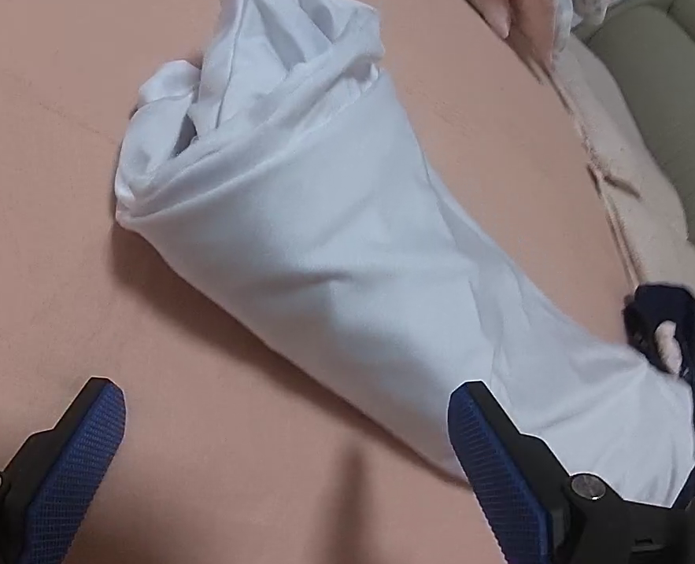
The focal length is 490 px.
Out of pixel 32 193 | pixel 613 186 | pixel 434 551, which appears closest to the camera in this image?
pixel 32 193

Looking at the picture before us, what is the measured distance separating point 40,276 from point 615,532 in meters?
0.136

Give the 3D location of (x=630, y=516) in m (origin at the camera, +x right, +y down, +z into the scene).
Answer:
(0.049, 0.040, 0.065)

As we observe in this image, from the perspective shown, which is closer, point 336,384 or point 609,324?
point 336,384

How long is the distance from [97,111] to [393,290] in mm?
109

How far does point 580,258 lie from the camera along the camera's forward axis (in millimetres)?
434

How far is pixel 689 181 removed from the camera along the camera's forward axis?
3.003 ft

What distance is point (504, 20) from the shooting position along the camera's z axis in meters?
0.623

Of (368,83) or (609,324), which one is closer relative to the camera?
(368,83)

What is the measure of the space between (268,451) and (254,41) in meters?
0.122

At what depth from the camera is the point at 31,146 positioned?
11.5 centimetres

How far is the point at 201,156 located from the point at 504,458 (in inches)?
3.53

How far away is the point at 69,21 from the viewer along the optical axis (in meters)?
0.139

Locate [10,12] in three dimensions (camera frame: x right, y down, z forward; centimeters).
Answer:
(-11.7, -9.5, 12.1)

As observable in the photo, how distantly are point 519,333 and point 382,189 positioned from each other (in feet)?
0.341

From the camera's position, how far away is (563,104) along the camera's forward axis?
783 millimetres

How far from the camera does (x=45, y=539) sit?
60mm

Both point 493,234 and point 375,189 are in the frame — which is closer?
point 375,189

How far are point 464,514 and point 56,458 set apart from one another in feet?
0.533

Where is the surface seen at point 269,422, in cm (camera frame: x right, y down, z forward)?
(-2.2, 4.2, 13.9)

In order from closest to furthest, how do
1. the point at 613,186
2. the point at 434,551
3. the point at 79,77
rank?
the point at 79,77 → the point at 434,551 → the point at 613,186

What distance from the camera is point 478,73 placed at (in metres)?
0.451

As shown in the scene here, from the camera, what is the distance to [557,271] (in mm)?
367
